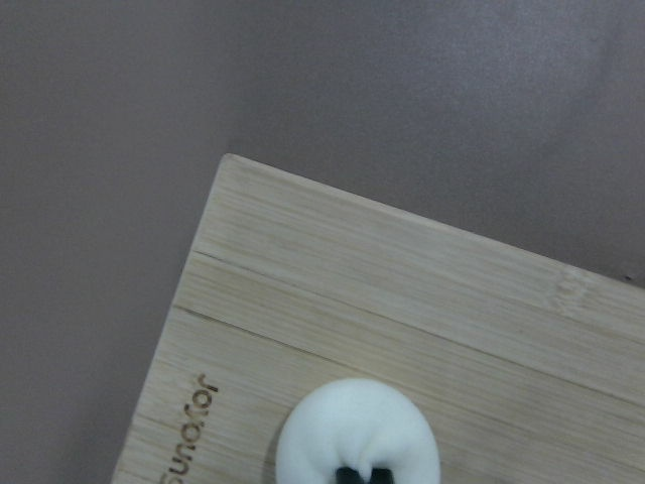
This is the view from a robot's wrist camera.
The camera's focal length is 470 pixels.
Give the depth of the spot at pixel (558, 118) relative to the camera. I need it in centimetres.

about 19.7 cm

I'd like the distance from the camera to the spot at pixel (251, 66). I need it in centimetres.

about 20.3 cm

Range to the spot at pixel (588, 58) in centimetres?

about 19.7 cm

